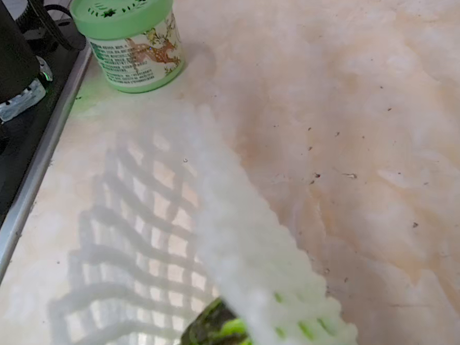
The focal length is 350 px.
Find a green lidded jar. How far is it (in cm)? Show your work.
Position in the image: (127, 38)
Endpoints: (94, 53), (172, 10)
Size in pixels = √((172 - 94)² + (53 - 10)²) = 89 px
Real size ≈ 5.9 cm
Distance from the camera = focal length · real size / size in pixels = 350 · 5.9 / 89 = 23.2 cm
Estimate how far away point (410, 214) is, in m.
0.173
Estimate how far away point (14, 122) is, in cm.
23.7
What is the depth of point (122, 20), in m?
0.220
